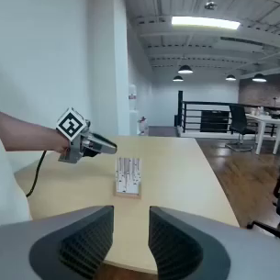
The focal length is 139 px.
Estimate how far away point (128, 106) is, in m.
1.87
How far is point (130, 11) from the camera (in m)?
2.35
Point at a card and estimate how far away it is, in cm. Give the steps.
Position in the image: (128, 173)
Edge pixels: (116, 176), (140, 177)
Apparent span = sqrt((140 - 116)**2 + (177 - 176)**2) = 24 px
Physical span ~ 8.8 cm
Distance = focal length * physical span / apparent span = 139 * 8.8 / 24 = 51.0 cm
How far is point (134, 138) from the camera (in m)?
1.18
